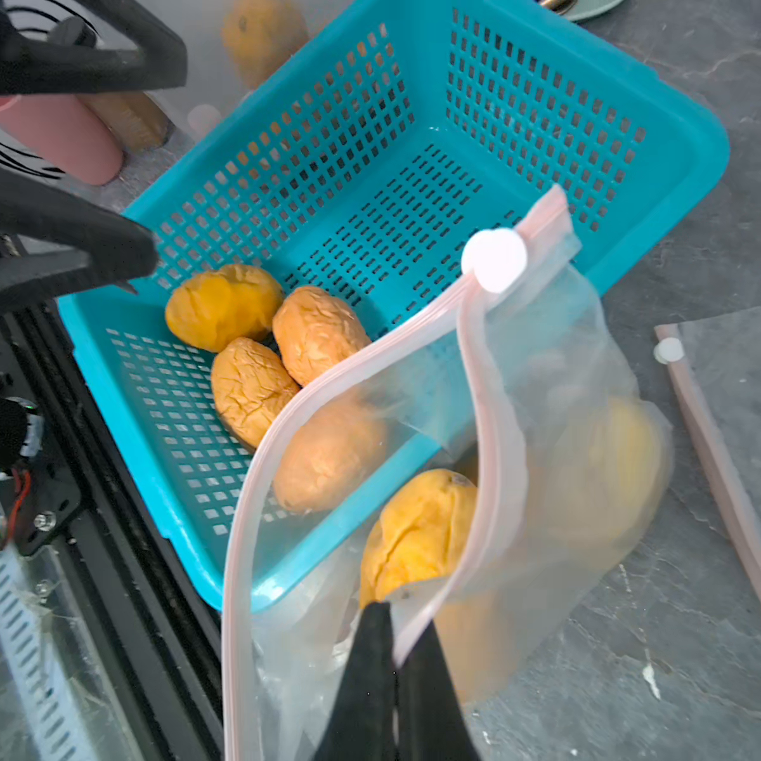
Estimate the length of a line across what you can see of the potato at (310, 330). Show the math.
Actual span: about 5.7 cm
Opposite edges: (280, 350), (349, 306)
Apparent span = sqrt((349 - 280)^2 + (350 - 306)^2) = 82 px
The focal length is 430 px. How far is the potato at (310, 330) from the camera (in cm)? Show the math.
Depth = focal length * actual span / apparent span = 430 * 5.7 / 82 = 29.9 cm
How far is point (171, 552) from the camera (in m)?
0.347
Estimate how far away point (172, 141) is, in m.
0.468
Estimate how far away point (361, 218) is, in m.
0.376
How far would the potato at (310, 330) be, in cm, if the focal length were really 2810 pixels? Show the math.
Depth = focal length * actual span / apparent span = 2810 * 5.7 / 82 = 195.3 cm
